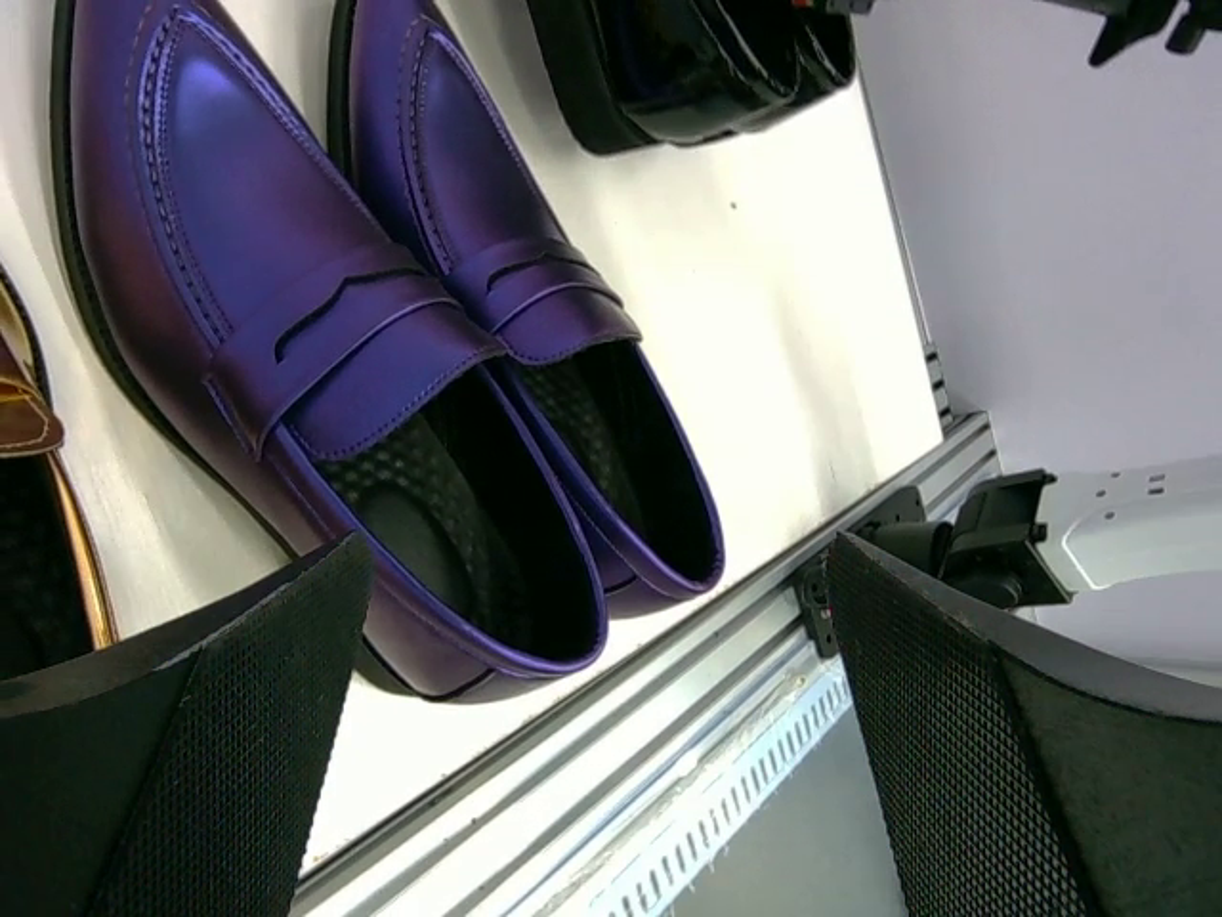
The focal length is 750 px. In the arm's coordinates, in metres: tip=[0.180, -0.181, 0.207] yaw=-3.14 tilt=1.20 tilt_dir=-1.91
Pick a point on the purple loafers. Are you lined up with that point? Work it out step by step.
Purple loafers: pixel (287, 306)
Spot straight below the gripper: (265, 581)
Offset right in the picture ≈ -0.025 m, after correcting for the viewing angle (in raw pixels, the point is right of the landing spot)
Offset up in the picture ≈ 0.085 m
Picture right, in the arm's axes = (cos(yaw), sin(yaw)) = (cos(-3.14), sin(-3.14)) = (-1.000, -0.002)
Picture up, in the arm's axes = (-sin(yaw), cos(yaw)) = (0.002, -1.000)
Move = offset right × picture right + offset up × picture up = -0.025 × (-1.000, -0.002) + 0.085 × (0.002, -1.000) = (0.025, -0.085) m
New position = tip + move = (0.180, -0.181) + (0.025, -0.085) = (0.205, -0.266) m
Length of the move = √(0.025² + (-0.085)²) = 0.089 m
Lined up (within 0.02 m)? 0.089 ≥ 0.02, so no
